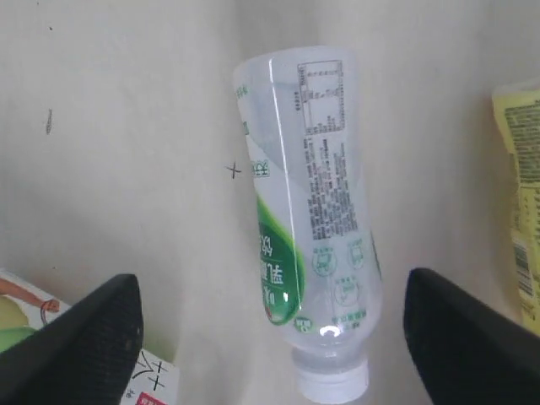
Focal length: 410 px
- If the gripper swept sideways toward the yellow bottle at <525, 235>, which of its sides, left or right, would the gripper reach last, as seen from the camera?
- right
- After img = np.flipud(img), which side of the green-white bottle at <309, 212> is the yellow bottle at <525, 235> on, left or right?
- right
